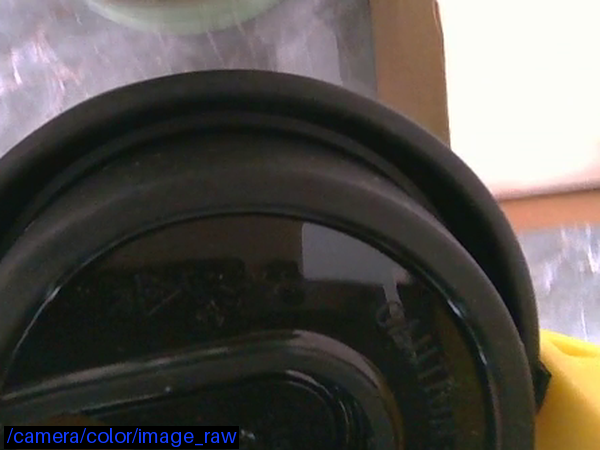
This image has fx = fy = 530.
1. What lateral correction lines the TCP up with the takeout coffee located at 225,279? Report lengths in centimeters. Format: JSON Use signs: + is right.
{"right_cm": -0.2}
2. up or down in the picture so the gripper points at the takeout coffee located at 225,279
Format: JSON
{"estimate": "up"}
